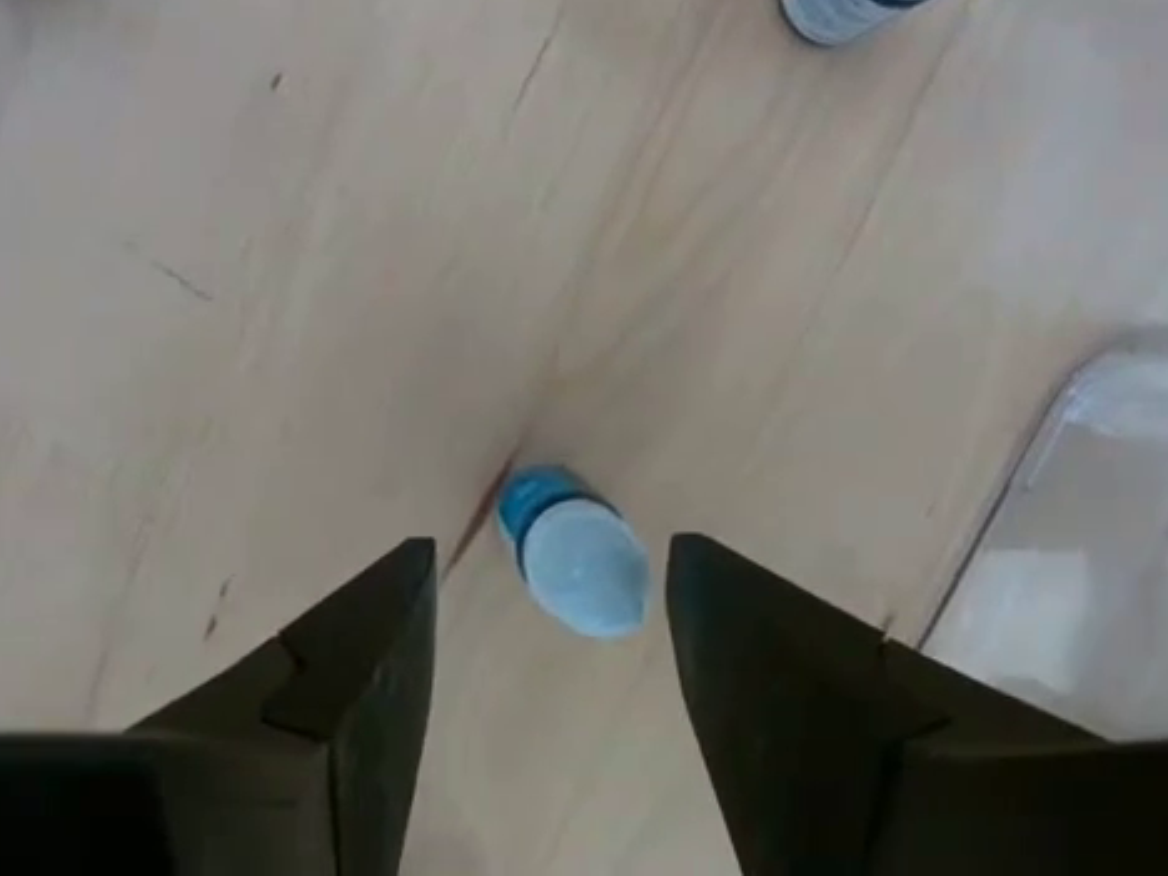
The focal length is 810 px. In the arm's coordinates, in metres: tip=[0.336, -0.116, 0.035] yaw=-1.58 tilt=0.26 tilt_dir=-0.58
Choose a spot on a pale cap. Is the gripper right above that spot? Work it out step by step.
Pale cap: at (570, 555)
Spot straight below the gripper: (561, 576)
Error right in the picture ≈ 0.000 m
Error up in the picture ≈ 0.004 m
Picture right, in the arm's axes = (cos(yaw), sin(yaw)) = (cos(-1.58), sin(-1.58)) = (-0.009, -1.000)
Picture up, in the arm's axes = (-sin(yaw), cos(yaw)) = (1.000, -0.009)
Move = error right * picture right + error up * picture up = 0.000 * (-0.009, -1.000) + 0.004 * (1.000, -0.009) = (0.004, 0.000) m
New position = tip + move = (0.336, -0.116) + (0.004, 0.000) = (0.340, -0.116) m
Length of the move = sqrt(0.004^2 + 0.000^2) = 0.004 m
Lined up (within 0.02 m)? 0.004 < 0.02, so yes
